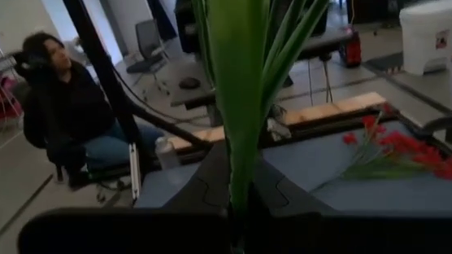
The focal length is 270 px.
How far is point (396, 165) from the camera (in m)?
0.556
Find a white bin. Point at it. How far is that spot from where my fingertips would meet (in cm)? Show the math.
Where the fingertips would meet: at (231, 154), depth: about 10.9 cm
White bin: at (431, 30), depth: about 237.0 cm
Forward = object depth - fingertip depth = 237.0 - 10.9 = 226.1 cm
Right of the fingertips: about 202.7 cm
Down from the fingertips: about -72.9 cm
Straight-line distance = sqrt(forward^2 + right^2 + down^2) = sqrt(226.1^2 + 202.7^2 + (-72.9)^2) = 312.3 cm
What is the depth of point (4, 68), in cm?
67.1
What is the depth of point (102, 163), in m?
0.898
